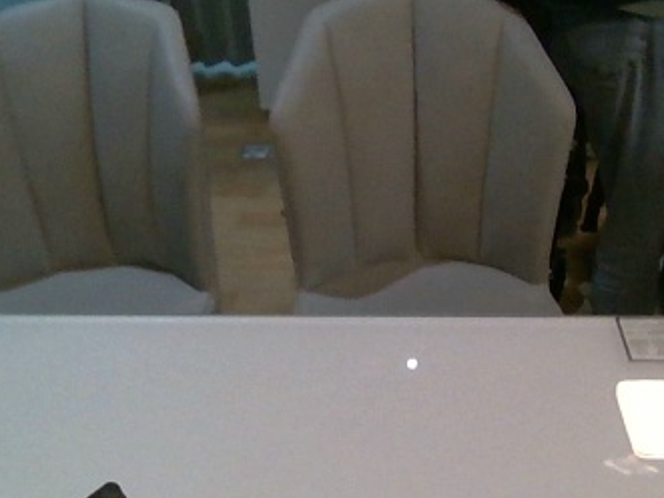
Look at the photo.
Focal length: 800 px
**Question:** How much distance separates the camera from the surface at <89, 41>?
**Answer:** 48 inches

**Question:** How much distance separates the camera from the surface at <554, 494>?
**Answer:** 23 inches

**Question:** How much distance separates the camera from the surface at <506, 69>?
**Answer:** 46 inches

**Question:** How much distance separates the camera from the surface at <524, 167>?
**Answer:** 47 inches

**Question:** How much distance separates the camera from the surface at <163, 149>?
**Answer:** 48 inches

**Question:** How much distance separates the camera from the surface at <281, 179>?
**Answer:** 47 inches

